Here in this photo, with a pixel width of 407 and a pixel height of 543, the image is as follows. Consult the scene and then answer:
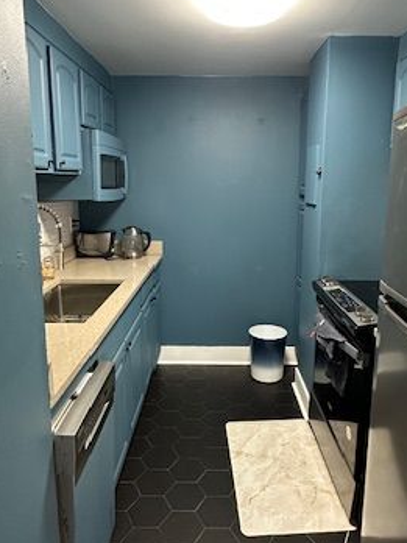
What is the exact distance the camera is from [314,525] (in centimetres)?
190

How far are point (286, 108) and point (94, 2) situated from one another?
5.85 ft

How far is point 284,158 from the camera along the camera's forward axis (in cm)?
326

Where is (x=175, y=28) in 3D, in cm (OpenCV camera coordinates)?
(-15, -132, 215)

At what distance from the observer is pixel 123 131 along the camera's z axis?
3285mm

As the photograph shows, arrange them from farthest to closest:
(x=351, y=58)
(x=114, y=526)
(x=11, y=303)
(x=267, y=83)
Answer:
(x=267, y=83)
(x=351, y=58)
(x=114, y=526)
(x=11, y=303)

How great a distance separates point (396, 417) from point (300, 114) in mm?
2622

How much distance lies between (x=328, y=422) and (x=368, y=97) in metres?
1.82

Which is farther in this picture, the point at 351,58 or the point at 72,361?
the point at 351,58

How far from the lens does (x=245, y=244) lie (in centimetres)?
343

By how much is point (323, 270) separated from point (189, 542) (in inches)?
61.5

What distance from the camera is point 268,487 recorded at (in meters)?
2.12

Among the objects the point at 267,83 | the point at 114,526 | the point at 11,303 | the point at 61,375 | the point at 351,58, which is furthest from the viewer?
the point at 267,83

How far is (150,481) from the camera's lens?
2176mm

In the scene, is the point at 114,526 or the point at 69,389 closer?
the point at 69,389

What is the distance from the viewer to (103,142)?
2601 mm

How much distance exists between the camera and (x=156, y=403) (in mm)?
2922

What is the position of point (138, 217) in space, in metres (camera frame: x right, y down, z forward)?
(-0.54, -0.46, 3.41)

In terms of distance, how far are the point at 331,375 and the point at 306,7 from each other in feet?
5.76

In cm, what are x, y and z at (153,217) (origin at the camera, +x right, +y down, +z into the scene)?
(-41, -46, 341)

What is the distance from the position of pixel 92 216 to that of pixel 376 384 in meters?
2.67

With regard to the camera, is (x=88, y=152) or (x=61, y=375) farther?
(x=88, y=152)

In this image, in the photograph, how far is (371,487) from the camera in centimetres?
138
